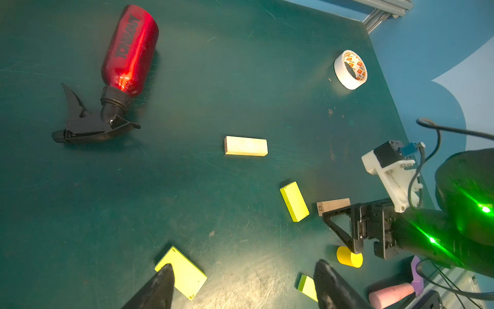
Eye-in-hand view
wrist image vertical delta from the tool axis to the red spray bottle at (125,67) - 3.8 in up
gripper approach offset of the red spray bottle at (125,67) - 7.3 in
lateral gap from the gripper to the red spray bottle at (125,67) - 5.7 in to the left
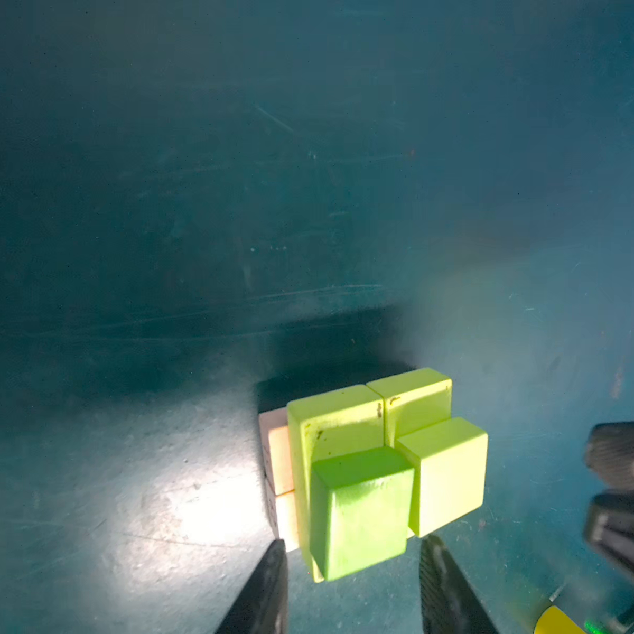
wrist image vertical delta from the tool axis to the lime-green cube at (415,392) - 0.6 in up
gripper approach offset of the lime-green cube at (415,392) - 1.8 in
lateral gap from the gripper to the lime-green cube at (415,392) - 0.9 in to the right
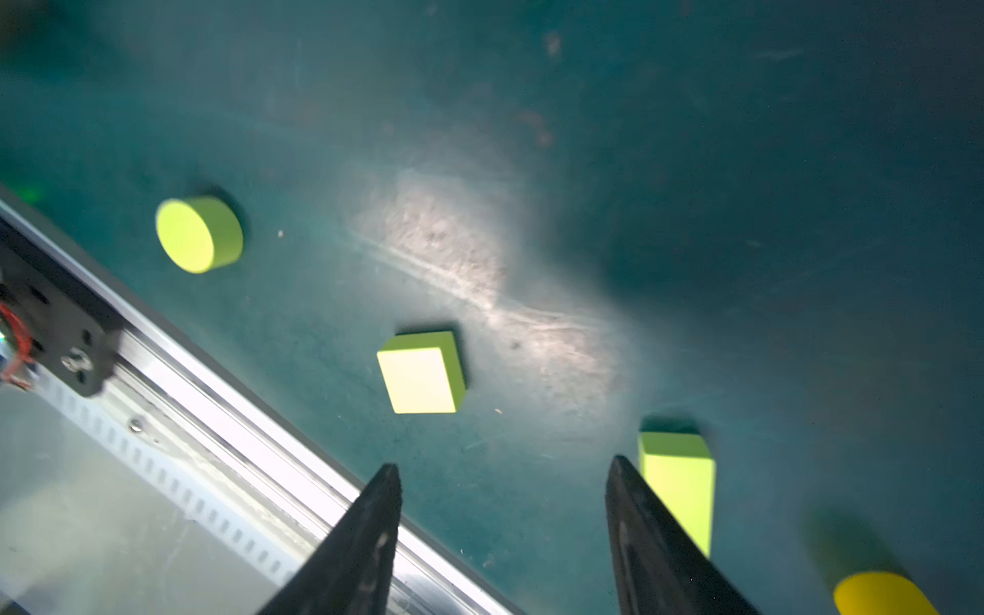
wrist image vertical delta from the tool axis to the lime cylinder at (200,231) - 1.5 in up
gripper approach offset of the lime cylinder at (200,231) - 3.2 in
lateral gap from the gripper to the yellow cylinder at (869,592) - 6.0 in to the right
